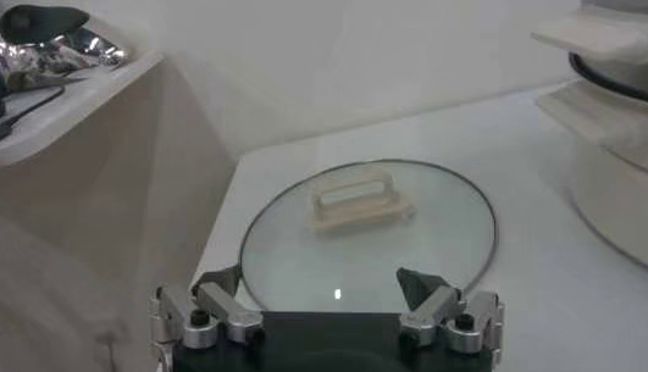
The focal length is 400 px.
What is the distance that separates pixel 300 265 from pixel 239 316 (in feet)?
0.916

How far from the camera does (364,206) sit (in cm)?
43.3

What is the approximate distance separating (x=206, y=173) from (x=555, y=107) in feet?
1.891

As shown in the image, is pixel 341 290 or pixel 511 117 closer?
pixel 341 290

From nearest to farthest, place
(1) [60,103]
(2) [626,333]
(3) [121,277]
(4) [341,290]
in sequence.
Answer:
(2) [626,333]
(4) [341,290]
(1) [60,103]
(3) [121,277]

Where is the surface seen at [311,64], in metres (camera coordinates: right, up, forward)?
(-0.020, 0.191, 0.623)

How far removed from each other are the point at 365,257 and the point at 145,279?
0.655 meters

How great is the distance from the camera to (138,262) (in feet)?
2.819

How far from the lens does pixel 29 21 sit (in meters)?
0.546

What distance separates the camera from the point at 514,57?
2.007 ft

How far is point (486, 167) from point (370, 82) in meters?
0.234

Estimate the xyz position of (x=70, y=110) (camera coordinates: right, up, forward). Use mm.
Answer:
(-272, 81, 413)

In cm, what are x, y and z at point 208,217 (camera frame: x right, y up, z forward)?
(-23.1, -6.3, 78.8)

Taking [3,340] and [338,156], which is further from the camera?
[3,340]

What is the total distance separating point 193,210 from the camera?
0.782 metres

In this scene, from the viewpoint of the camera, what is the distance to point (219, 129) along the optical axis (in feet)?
2.258

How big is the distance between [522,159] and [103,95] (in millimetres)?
513

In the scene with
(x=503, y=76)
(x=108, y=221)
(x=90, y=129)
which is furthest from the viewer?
(x=108, y=221)

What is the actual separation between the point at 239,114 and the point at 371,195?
33.1cm

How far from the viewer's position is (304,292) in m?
0.405

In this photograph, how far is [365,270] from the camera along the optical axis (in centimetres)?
41.0

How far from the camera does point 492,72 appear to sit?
0.625 m

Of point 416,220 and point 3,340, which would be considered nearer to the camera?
point 416,220
